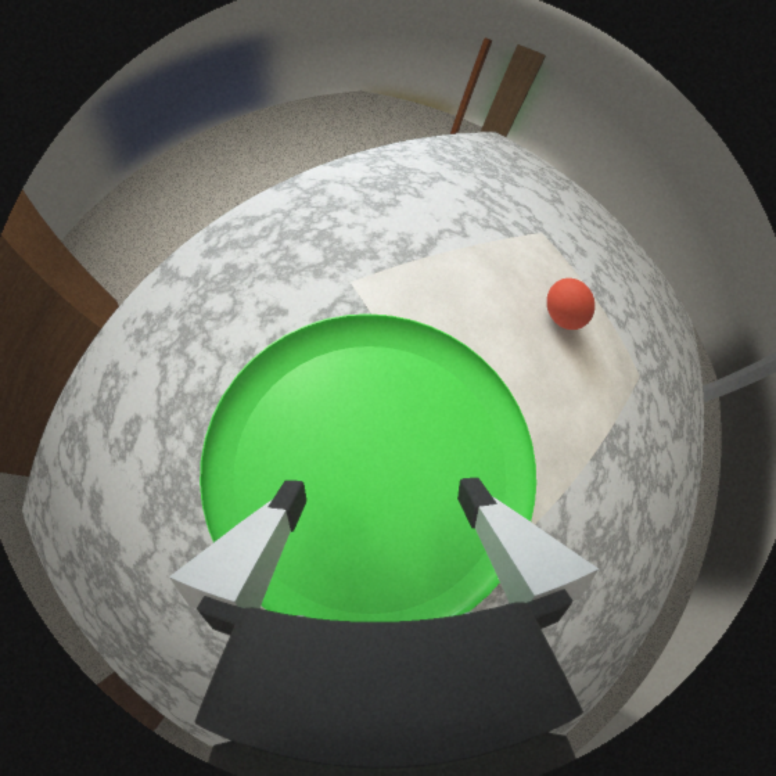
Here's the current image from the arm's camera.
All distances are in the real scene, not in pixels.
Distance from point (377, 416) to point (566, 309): 208 mm
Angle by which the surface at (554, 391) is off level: 0 degrees
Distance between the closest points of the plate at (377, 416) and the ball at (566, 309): 110 mm
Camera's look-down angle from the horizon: 71 degrees
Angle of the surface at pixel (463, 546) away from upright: 90 degrees
